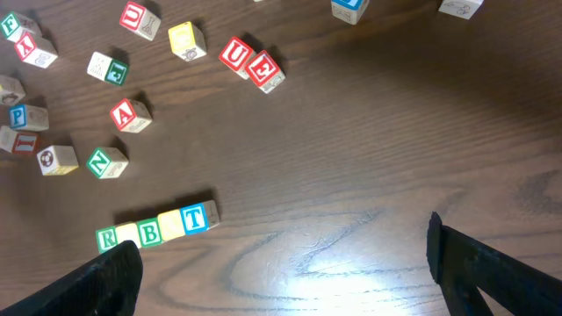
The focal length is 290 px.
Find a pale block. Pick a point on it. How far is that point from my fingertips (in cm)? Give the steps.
Where the fingertips would meet: pixel (277, 261), depth ≈ 9.5 cm
Pale block: pixel (57, 158), depth ≈ 36.3 cm
Ahead = object depth - fingertip depth = 36.3 - 9.5 = 26.8 cm
Right of the fingertips ≈ -28.4 cm
Down from the fingertips ≈ -3.3 cm
Distance = √(ahead² + right² + down²) = √(26.8² + (-28.4)² + (-3.3)²) = 39.2 cm
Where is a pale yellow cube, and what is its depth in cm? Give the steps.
Position in the image: (170, 223)
Edge pixels: (167, 211), (174, 238)
Size in pixels = √((174 - 167)² + (238 - 211)²) = 28 px
Physical size ≈ 3.0 cm
Distance from the camera = focal length × physical size / size in pixels = 290 × 3.0 / 28 = 31.1 cm
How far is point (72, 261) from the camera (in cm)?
38.9
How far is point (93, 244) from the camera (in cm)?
38.1
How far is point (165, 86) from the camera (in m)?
0.36
